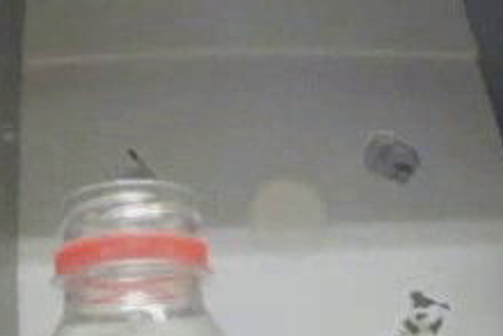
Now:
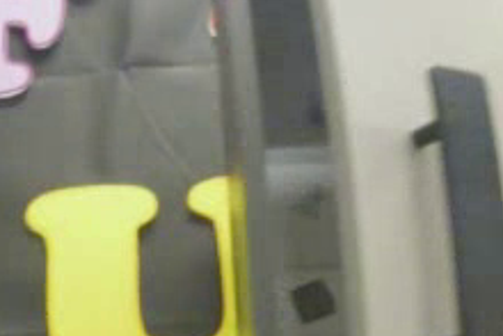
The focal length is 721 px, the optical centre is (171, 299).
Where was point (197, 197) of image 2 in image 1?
out of view
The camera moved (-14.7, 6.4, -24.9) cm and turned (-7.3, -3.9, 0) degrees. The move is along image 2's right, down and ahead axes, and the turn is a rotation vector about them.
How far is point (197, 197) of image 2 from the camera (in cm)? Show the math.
Match in image 1: out of view, so can't triangulate
Depth ≈ 86.5 cm
